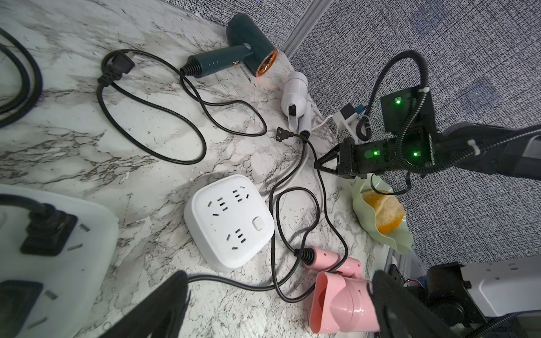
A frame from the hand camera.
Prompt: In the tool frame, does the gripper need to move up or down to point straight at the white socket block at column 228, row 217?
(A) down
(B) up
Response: (A) down

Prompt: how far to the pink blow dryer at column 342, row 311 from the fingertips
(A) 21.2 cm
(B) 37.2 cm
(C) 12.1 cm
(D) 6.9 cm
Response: (A) 21.2 cm

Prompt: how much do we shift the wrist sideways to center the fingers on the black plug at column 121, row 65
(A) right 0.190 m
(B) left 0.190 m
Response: (B) left 0.190 m

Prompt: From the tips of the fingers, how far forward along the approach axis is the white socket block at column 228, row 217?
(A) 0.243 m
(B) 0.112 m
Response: (B) 0.112 m

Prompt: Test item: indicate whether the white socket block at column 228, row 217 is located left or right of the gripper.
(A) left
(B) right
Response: (A) left

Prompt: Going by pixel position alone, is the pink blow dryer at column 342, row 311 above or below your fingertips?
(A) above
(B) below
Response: (B) below

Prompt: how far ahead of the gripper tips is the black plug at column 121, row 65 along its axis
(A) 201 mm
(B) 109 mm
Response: (A) 201 mm

